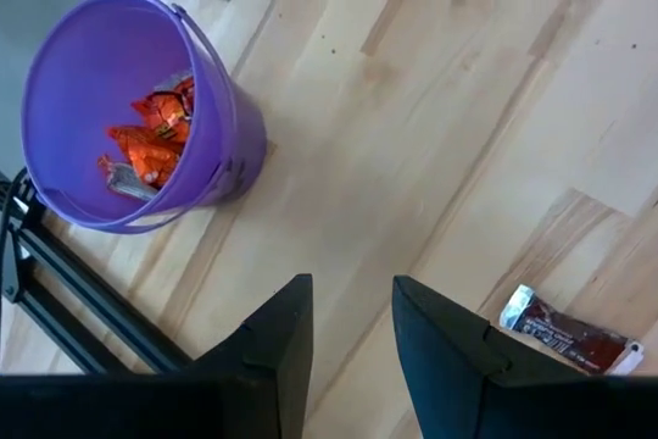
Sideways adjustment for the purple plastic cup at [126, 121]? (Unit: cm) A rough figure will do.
17 centimeters left.
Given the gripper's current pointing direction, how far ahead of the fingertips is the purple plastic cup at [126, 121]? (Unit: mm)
~231 millimeters.
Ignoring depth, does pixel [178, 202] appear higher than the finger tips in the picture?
Yes.
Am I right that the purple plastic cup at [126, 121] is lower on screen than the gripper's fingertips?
No.
